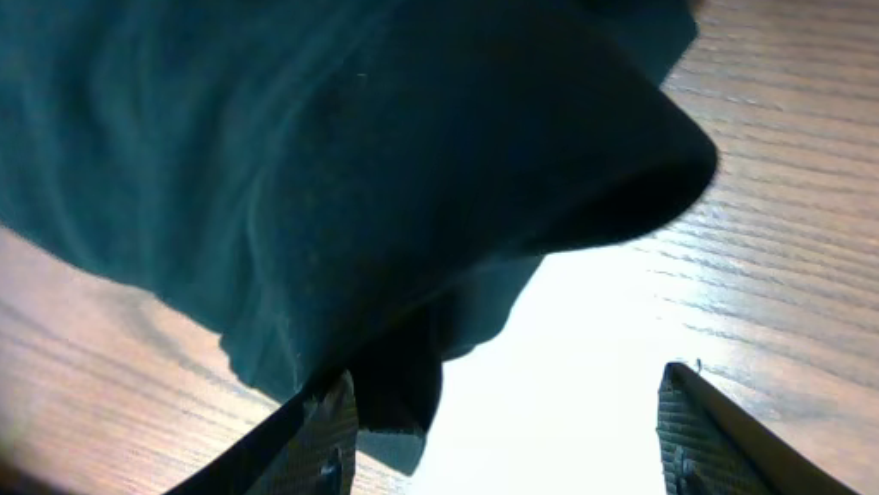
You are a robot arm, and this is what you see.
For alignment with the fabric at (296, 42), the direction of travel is left.
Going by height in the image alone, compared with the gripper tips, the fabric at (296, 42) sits higher.
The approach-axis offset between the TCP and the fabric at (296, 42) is 7 centimeters.
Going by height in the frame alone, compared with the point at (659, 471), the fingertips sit higher.
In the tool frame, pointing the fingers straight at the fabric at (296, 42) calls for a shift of 5 centimeters to the left and 5 centimeters up.
